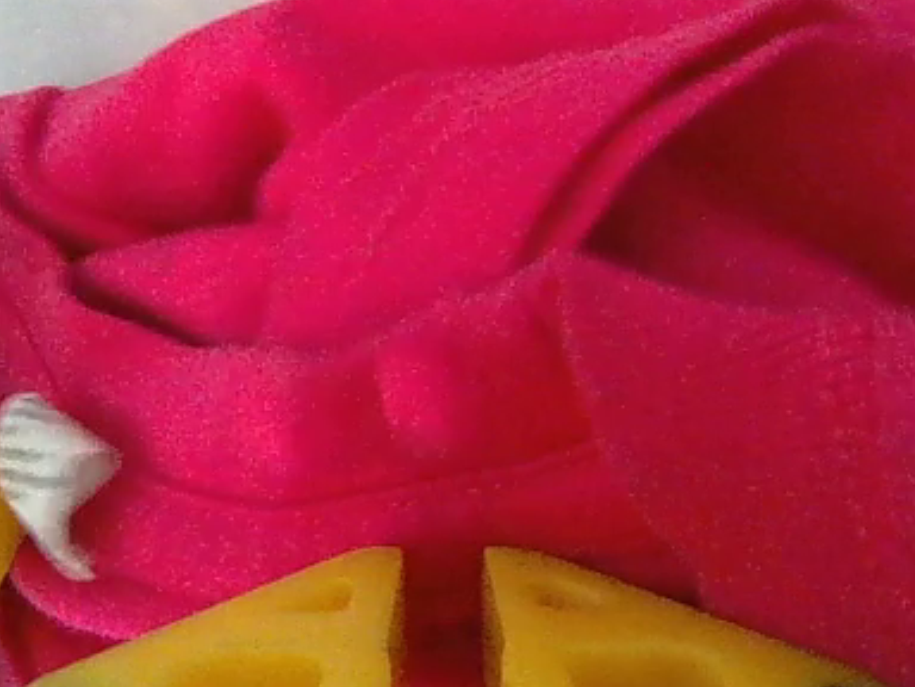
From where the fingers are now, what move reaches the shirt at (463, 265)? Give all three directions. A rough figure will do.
right: 0 cm; up: 3 cm; forward: 2 cm

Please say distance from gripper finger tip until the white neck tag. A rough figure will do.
approx. 5 cm

